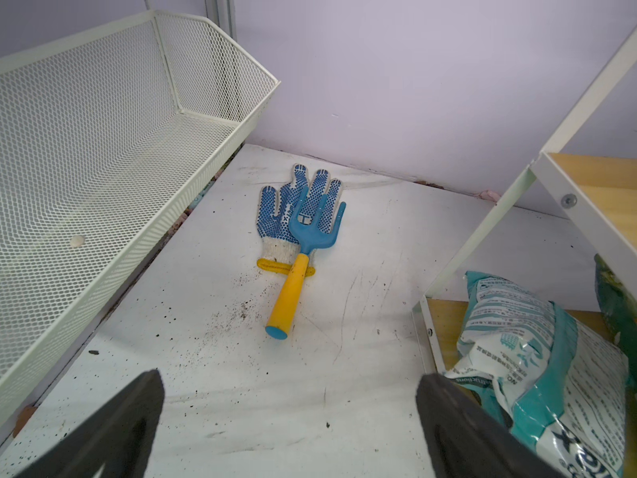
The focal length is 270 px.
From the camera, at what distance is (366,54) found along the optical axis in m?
0.385

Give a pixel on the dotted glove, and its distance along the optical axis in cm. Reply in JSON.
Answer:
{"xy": [282, 206], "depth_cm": 41.2}

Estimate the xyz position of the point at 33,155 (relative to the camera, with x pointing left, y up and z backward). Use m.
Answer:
(0.217, 0.059, -0.184)

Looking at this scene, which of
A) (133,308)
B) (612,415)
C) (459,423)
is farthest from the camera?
(133,308)

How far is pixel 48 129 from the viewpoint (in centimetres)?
19.0

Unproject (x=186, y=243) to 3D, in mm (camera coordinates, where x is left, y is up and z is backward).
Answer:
(186, -7, -362)

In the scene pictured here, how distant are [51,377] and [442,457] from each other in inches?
13.78

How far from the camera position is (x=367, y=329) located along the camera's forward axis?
1.038 ft

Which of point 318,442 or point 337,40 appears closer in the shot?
point 318,442

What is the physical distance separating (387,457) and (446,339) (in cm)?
11.5

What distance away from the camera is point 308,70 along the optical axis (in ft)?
1.371

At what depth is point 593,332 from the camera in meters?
0.243

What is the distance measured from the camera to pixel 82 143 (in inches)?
8.54

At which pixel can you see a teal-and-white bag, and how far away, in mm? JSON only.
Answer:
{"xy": [529, 372], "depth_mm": 190}

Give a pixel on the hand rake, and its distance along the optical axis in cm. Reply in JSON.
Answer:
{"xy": [286, 290], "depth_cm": 30.9}

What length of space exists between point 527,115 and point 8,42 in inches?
21.43

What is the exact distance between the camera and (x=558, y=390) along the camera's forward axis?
0.609 ft

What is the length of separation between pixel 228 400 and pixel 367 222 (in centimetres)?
28.9

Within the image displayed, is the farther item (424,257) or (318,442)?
(424,257)

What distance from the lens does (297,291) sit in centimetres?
31.2
